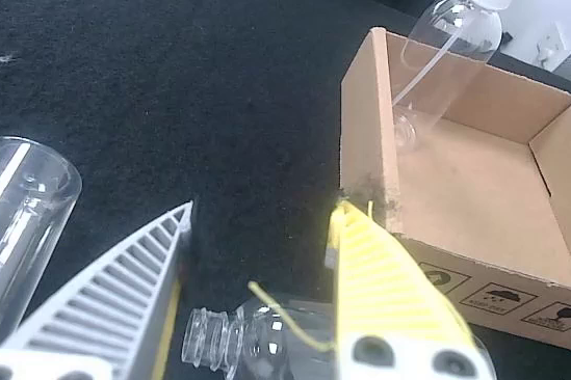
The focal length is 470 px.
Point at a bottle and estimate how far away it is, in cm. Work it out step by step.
Pixel: (461, 26)
Opposite edges: (436, 2), (494, 50)
Size in the image = √((494 − 436)² + (50 − 2)²) = 75 px
Physical size ≈ 4.0 cm
Depth = focal length × physical size / size in the image = 470 × 4.0 / 75 = 25.1 cm
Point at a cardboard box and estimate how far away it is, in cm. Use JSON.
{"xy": [486, 205], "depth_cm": 28.3}
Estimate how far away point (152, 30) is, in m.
0.291
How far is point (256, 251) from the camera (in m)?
0.216
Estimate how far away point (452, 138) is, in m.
0.315
